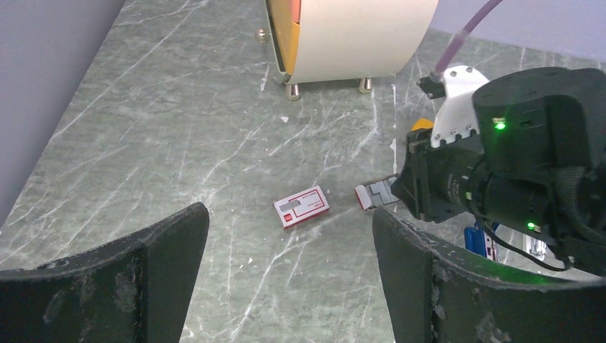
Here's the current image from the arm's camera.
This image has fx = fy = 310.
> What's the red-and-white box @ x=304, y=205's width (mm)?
38 mm
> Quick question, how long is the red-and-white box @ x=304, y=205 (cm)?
6.7 cm
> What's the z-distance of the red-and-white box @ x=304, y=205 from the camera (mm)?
419 mm
